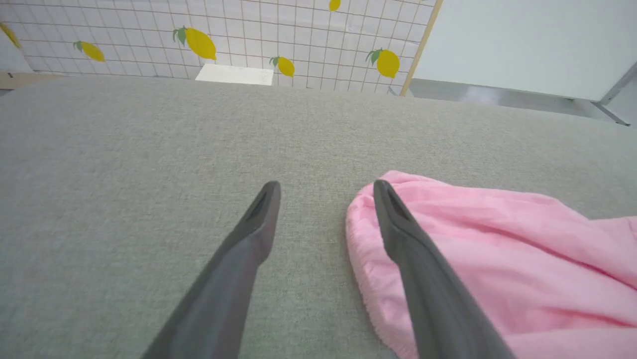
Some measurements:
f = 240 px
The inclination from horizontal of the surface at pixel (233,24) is 88°.
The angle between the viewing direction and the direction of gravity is 41°.
